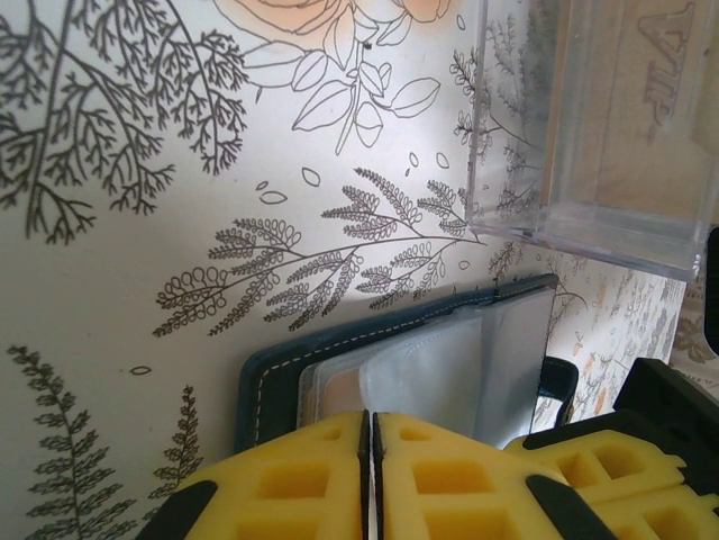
viewer distance to point <285, 335> - 10 cm.
closer to camera (point <429, 485> vs the orange-tan credit card seen at <336, 388>) - Point <429, 485>.
point <606, 269> or point <407, 441> farther away - Point <606, 269>.
estimated depth of point <666, 159> - 11 cm.
